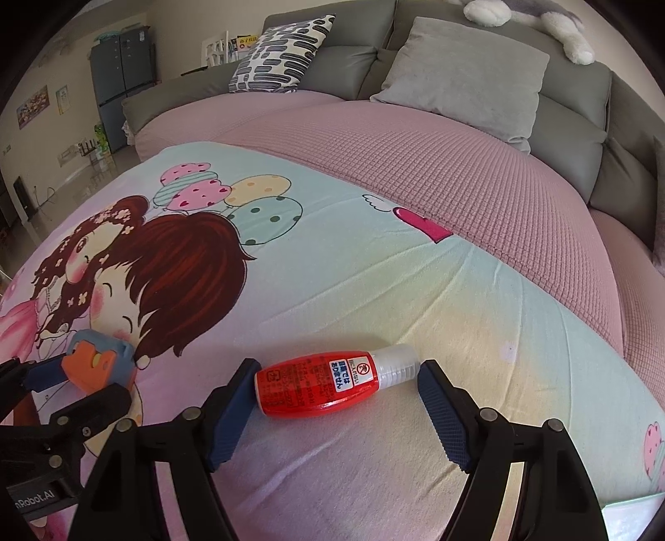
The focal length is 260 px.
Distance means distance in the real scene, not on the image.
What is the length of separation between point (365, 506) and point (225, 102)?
3.210 ft

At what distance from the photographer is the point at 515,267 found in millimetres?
186

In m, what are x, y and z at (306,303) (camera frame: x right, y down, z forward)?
(-0.017, 0.005, 0.140)

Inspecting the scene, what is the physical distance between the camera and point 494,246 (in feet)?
0.649

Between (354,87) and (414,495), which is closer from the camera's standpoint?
(414,495)

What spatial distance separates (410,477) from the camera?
3.47 inches

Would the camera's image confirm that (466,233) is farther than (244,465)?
Yes

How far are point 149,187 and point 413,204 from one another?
0.970ft

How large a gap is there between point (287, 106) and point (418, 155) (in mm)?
475

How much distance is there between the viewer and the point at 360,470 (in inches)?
3.58

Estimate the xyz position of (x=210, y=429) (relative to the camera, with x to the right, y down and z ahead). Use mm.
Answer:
(-39, 42, 64)

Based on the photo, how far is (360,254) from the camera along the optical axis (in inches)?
6.46

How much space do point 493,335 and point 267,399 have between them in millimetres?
127

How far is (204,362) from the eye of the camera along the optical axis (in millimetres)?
116

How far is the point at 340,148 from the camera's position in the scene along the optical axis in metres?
0.295

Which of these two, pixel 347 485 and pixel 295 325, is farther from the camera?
pixel 295 325

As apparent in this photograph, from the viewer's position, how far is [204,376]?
0.112 metres

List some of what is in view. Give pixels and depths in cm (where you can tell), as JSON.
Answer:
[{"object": "pink quilted sofa seat", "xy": [477, 175], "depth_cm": 26.4}, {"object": "plush toy", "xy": [557, 25]}, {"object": "cabinet", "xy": [121, 83]}, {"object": "patterned pillow", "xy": [282, 54]}, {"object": "clear cap", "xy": [397, 366]}]
